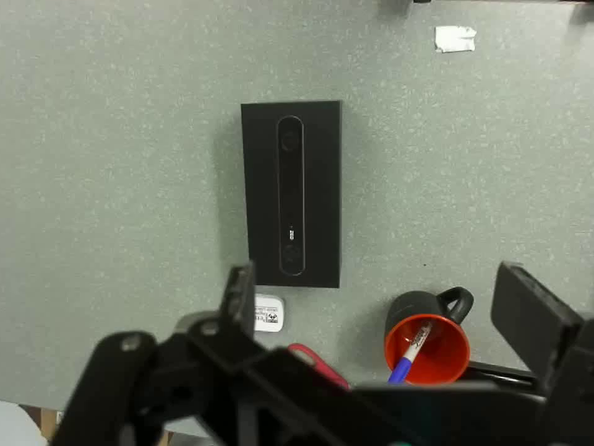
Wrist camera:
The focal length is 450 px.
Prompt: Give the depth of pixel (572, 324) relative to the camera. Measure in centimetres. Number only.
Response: 12.3

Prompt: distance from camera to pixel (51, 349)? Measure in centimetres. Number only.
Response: 68.5

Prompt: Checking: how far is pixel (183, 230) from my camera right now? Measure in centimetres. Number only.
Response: 60.2

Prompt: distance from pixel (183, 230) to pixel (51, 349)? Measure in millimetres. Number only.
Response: 302

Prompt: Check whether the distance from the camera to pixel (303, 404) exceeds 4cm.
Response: yes

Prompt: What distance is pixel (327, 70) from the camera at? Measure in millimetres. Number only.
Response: 520

